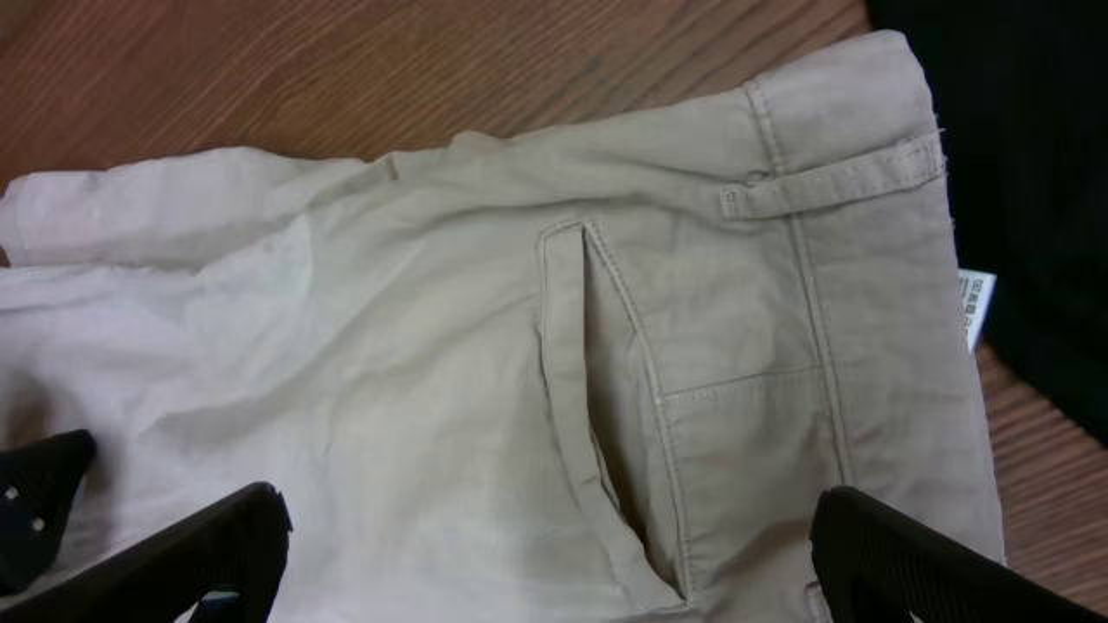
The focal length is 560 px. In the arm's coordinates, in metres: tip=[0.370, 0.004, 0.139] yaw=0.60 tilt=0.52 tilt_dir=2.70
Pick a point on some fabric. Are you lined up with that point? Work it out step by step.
Fabric: at (487, 279)
Where the gripper would land: (645, 401)
Gap right in the image ≈ -0.073 m
Gap up in the image ≈ 0.051 m
Image right, in the arm's axes = (cos(yaw), sin(yaw)) = (cos(0.60), sin(0.60)) = (0.825, 0.565)
Image up, in the arm's axes = (-sin(yaw), cos(yaw)) = (-0.565, 0.825)
Move = gap right × image right + gap up × image up = -0.073 × (0.825, 0.565) + 0.051 × (-0.565, 0.825) = (-0.089, 0.001) m
New position = tip + move = (0.370, 0.004) + (-0.089, 0.001) = (0.281, 0.005) m
Length of the move = √((-0.089)² + 0.001²) = 0.089 m
Lined up (within 0.02 m)? 0.089 ≥ 0.02, so no
